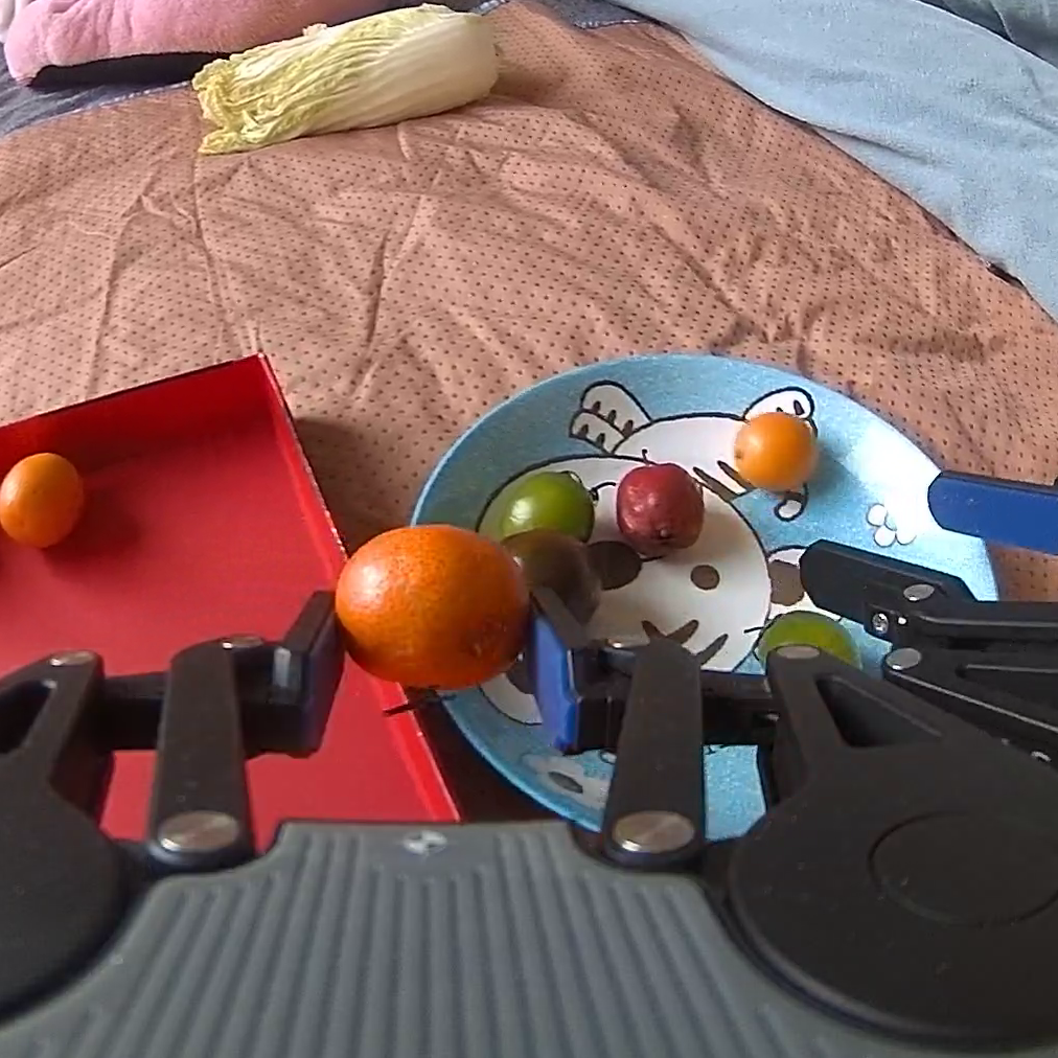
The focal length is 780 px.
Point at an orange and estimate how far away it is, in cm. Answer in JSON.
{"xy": [430, 604], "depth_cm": 12.7}
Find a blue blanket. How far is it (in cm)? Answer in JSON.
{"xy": [1040, 62], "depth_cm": 36.7}
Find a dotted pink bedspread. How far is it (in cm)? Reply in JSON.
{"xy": [616, 203], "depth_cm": 41.5}
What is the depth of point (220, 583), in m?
0.260
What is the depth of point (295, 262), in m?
0.397
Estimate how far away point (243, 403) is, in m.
0.308
